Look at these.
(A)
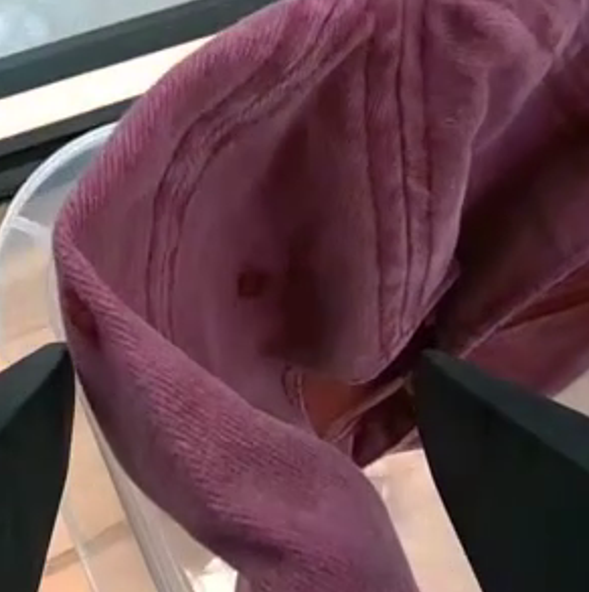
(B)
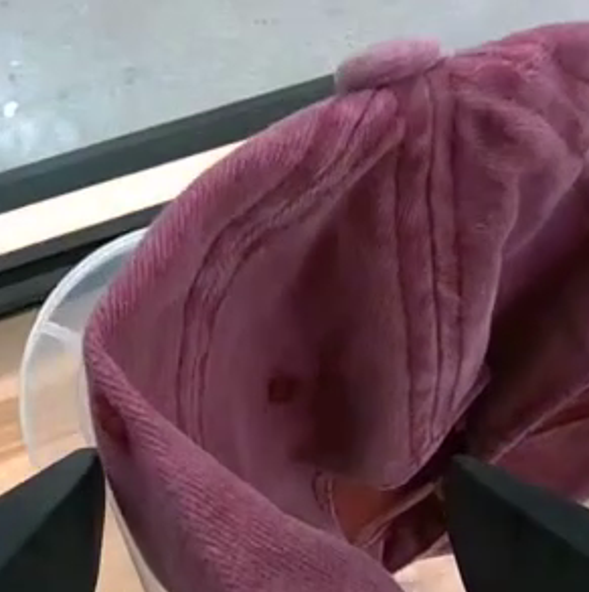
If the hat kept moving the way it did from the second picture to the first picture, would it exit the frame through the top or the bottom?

the top

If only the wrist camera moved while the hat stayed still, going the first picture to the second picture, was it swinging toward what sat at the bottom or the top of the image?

the top

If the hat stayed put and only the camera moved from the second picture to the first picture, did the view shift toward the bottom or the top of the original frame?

the bottom

